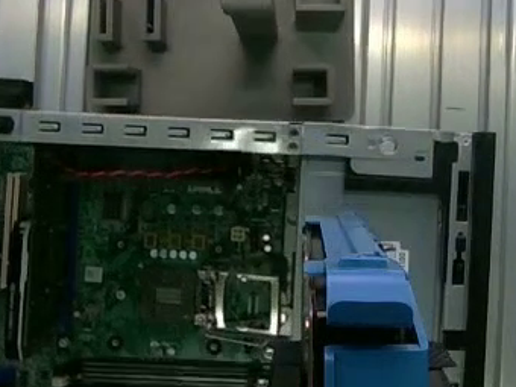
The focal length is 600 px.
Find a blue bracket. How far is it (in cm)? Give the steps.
Pixel: (375, 384)
Opposite edges: (324, 352), (426, 342)
Size in the image = √((426 − 324)² + (352 − 342)²) = 102 px
True size ≈ 2.1 cm
Distance from the camera = focal length × true size ÷ size in the image = 600 × 2.1 ÷ 102 = 12.4 cm
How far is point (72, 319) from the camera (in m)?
0.455
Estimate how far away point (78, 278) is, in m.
0.458
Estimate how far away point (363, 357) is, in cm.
12.2
